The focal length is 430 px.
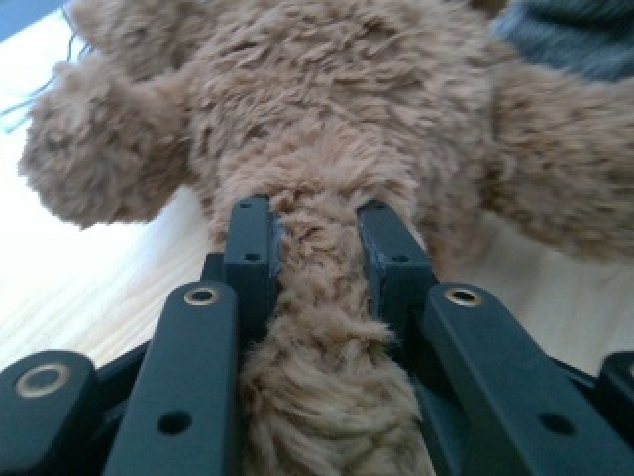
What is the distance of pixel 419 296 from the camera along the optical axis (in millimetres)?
86

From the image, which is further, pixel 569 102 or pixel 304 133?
pixel 569 102

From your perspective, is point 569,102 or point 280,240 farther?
point 569,102

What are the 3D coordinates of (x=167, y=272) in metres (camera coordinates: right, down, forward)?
(-0.099, 0.023, 0.277)

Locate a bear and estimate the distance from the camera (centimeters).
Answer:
(577,151), 15.5 centimeters

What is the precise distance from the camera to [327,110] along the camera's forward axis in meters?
0.14

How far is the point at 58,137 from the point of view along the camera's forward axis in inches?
5.93

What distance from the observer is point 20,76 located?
1772 millimetres

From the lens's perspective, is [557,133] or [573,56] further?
[573,56]

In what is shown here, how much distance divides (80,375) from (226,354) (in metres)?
0.02

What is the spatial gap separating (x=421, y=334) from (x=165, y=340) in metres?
0.05

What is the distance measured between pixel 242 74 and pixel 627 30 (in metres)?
0.30

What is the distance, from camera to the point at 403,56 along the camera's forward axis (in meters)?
0.15

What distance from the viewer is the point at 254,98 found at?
141mm

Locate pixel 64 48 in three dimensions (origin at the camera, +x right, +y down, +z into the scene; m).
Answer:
(-1.168, -0.876, 1.885)

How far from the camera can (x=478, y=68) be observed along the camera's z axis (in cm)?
16.7

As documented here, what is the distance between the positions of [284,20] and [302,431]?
0.13 meters

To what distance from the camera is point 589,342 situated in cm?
22.1
